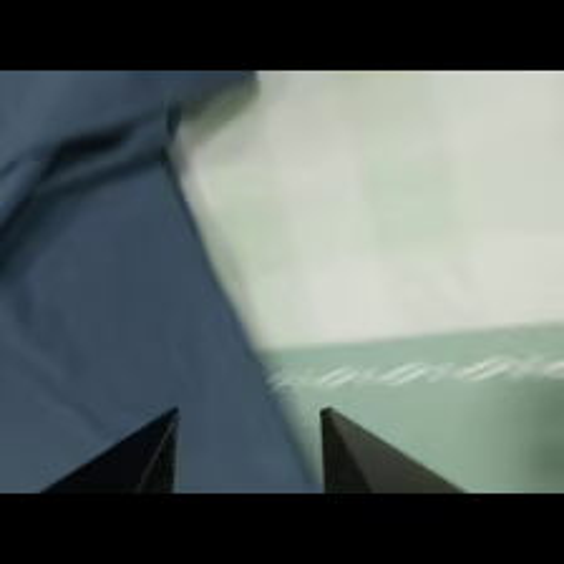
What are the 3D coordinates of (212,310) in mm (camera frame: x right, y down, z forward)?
(-18, -1, 323)

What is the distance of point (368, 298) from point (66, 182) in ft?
0.623

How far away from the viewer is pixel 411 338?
27.4 centimetres

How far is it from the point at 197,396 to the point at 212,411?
0.50 inches

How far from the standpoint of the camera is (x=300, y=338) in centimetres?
30.5

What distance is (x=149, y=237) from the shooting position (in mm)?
331

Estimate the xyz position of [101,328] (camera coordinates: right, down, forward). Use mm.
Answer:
(-90, 10, 363)

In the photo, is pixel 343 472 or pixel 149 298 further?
pixel 149 298

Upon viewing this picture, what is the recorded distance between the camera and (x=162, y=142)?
1.025 feet

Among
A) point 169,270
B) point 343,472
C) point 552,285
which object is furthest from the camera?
point 169,270

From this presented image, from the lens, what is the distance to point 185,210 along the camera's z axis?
0.318 m

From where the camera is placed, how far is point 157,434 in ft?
0.555

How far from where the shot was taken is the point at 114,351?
36.3cm

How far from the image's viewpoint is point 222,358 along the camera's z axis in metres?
0.328

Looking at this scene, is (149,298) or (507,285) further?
(149,298)

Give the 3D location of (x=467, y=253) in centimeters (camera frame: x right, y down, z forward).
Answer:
(9.6, -2.6, 25.0)

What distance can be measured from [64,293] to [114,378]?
64 millimetres

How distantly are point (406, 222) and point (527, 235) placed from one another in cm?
5.0

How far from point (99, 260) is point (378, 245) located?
0.172m

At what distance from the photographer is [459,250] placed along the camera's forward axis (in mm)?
251

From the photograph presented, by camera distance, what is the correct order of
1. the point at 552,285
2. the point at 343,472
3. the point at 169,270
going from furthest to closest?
the point at 169,270 > the point at 552,285 > the point at 343,472

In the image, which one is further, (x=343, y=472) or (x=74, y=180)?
(x=74, y=180)

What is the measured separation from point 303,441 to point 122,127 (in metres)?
0.197
